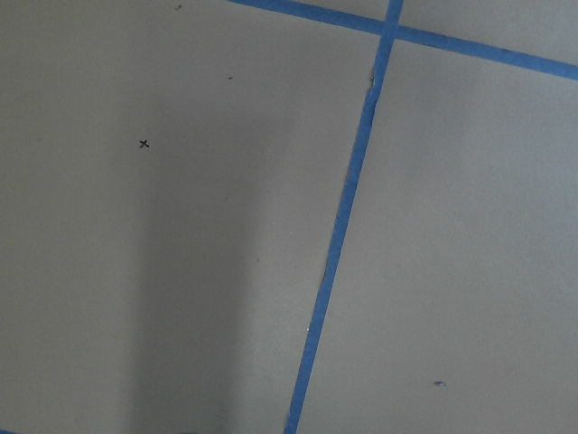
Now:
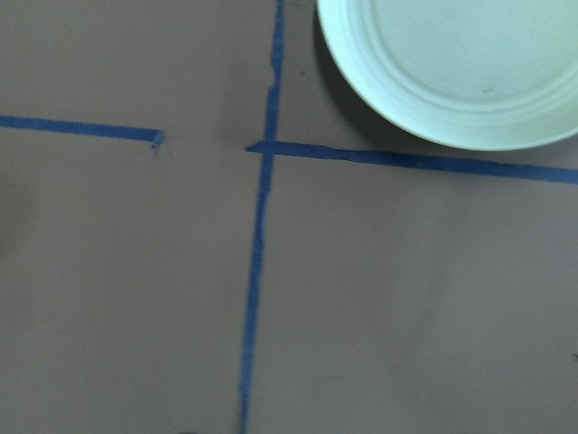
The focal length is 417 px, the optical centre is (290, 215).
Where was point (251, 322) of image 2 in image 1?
out of view
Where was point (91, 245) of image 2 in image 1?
out of view
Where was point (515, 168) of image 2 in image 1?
out of view
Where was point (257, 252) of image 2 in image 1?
out of view
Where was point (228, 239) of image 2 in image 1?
out of view
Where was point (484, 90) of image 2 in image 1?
out of view
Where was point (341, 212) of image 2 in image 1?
out of view
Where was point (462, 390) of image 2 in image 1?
[51, 174]
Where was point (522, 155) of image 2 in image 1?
out of view
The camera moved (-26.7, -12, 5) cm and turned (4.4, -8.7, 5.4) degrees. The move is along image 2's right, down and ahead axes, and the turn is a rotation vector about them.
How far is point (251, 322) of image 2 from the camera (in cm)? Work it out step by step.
In image 1: out of view, so can't triangulate
Depth: about 33.7 cm
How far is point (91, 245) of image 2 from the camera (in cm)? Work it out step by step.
In image 1: out of view, so can't triangulate
Depth: about 36.2 cm
